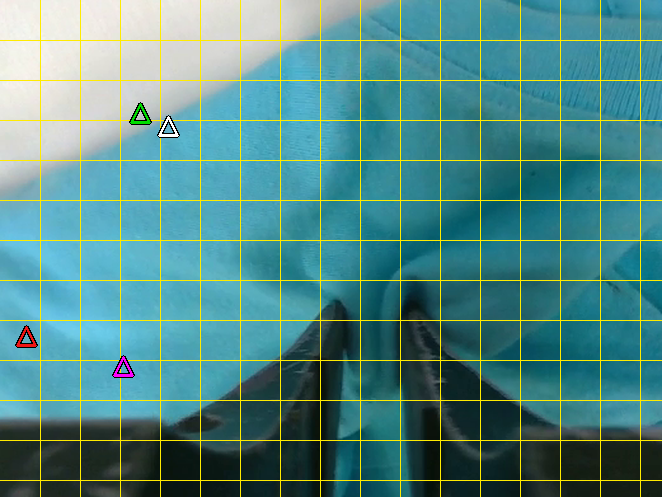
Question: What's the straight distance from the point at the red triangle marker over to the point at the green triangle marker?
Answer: About 0.11 m.

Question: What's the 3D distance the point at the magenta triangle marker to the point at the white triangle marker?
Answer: About 0.09 m.

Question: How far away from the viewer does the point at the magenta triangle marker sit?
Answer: About 0.21 m.

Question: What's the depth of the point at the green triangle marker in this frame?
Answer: About 0.18 m.

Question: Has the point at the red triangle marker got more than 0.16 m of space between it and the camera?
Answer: Yes.

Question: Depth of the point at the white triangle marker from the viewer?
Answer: About 0.17 m.

